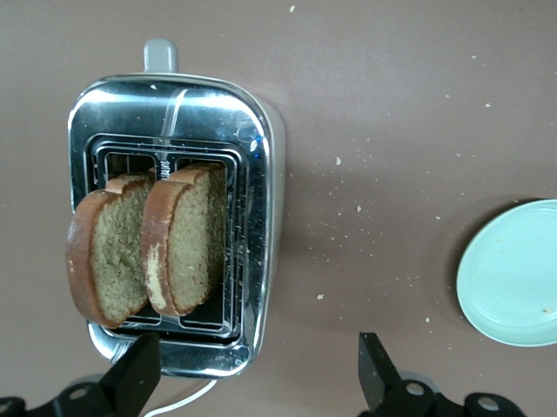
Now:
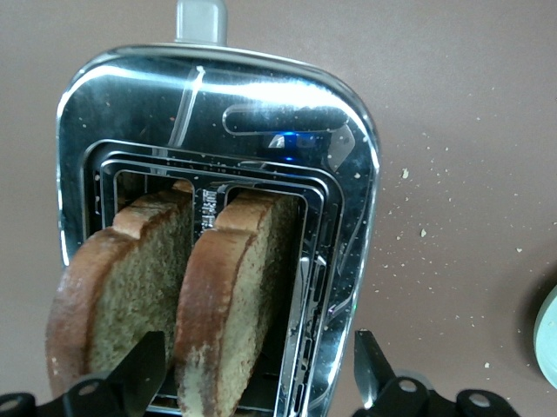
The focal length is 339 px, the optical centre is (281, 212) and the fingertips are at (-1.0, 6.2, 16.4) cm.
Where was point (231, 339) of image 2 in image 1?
[178, 249]
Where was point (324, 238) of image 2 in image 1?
[241, 190]
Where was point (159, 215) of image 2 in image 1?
[135, 182]
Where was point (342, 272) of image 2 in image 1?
[251, 209]
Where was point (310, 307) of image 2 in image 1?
[238, 241]
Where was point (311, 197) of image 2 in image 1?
[228, 162]
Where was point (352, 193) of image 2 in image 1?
[251, 156]
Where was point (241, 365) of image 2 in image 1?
[192, 278]
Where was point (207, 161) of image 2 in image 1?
[163, 143]
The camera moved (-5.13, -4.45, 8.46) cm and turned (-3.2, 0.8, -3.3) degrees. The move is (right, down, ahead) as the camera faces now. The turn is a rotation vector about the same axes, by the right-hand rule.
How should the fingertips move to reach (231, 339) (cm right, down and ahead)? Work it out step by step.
In image 1: (178, 249)
Lens distortion: small
With the camera's turn undone = (178, 249) rotated by (3.2, -0.8, 3.3) degrees = (172, 224)
Disparity in y = 224 - 339 = -115 px
Pixels from centre = 224 - 212 = 12 px
Depth = (focal length · move down - pixels from centre · move ahead) / disparity = (339 · (-4.45) - 12 · 8.46) / (-115) = (-1508.55 - 101.52) / (-115) = -1610.07 / (-115) = 14.0 cm
Right of the camera = (x - centre x) · depth / focal length = (231 - 281) · 14.0 / 339 = -2.1 cm
Down from the camera = (y - centre y) · depth / focal length = (339 - 212) · 14.0 / 339 = 5.2 cm
From the fingertips = (right, down, depth) - fingertips = (-2.1, 5.2, 14.0) - (-1.0, 6.2, 16.4) = (-1.1, -1.0, -2.4) cm
Between the fingers? maybe
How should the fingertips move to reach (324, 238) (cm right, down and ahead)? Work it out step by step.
In image 1: (241, 190)
Lens distortion: small
With the camera's turn undone = (241, 190) rotated by (3.2, -0.8, 3.3) degrees = (238, 168)
Disparity in x = 238 - 324 = -86 px
Pixels from centre = 238 - 281 = -43 px
Depth = (focal length · move right - pixels from centre · move ahead) / disparity = (339 · (-5.13) - (-43) · 8.46) / (-86) = (-1739.07 - (-363.78)) / (-86) = -1375.29 / (-86) = 16.0 cm
Right of the camera = (x - centre x) · depth / focal length = (324 - 281) · 16.0 / 339 = 2.0 cm
Down from the camera = (y - centre y) · depth / focal length = (238 - 212) · 16.0 / 339 = 1.2 cm
From the fingertips = (right, down, depth) - fingertips = (2.0, 1.2, 16.0) - (-1.0, 6.2, 16.4) = (3.0, -5.0, -0.4) cm
Between the fingers? no
